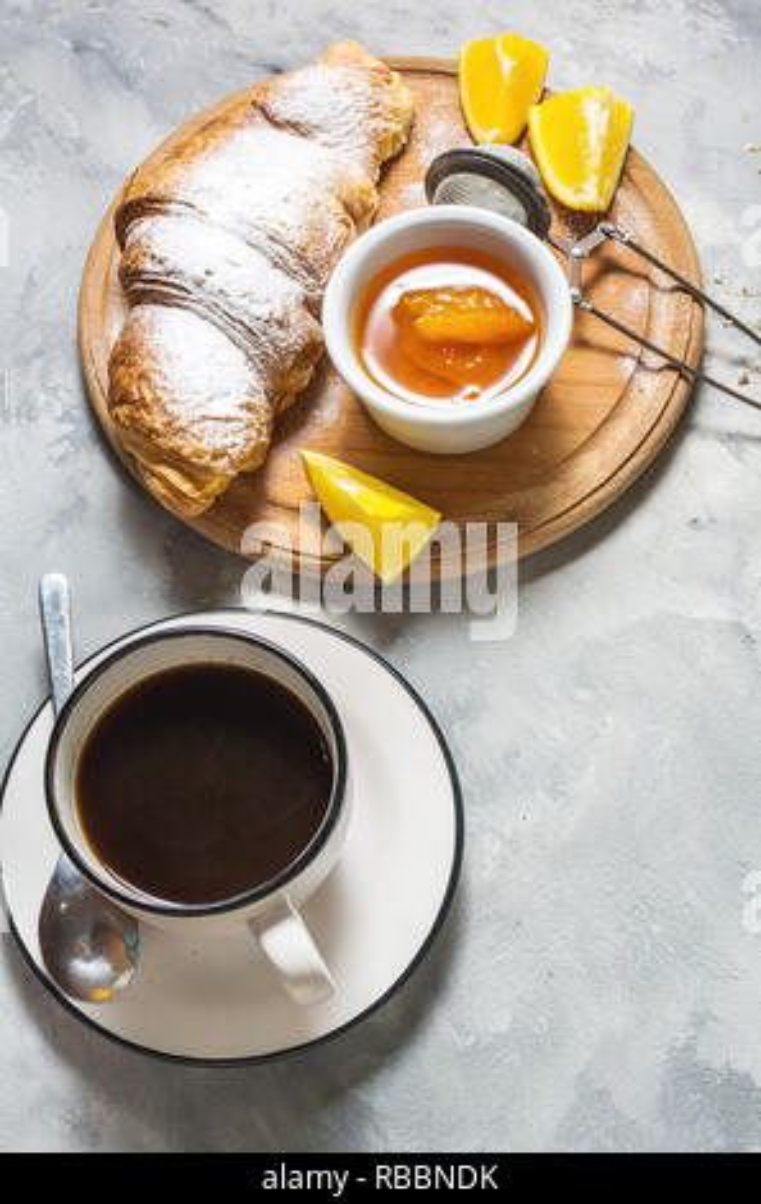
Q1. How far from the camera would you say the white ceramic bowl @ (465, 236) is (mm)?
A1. 696

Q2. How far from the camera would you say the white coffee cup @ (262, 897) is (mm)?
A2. 588

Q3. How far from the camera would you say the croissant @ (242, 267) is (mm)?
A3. 693

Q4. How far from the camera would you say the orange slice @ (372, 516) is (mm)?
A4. 685

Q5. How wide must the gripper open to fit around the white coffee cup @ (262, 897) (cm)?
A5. 8

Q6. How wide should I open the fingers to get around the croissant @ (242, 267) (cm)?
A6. 7

